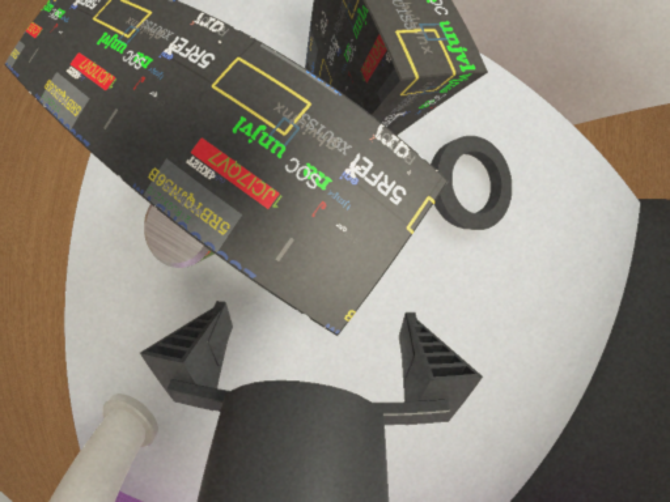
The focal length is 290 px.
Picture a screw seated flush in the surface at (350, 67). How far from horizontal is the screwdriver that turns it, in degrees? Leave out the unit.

0

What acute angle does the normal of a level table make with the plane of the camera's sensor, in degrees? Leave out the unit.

79

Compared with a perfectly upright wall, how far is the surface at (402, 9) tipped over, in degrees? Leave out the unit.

90

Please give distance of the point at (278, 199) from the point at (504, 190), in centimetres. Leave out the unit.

34.2

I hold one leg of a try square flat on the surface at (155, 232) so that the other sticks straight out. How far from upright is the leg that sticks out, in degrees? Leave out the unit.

0

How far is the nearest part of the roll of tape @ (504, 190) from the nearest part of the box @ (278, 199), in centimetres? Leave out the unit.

11.8

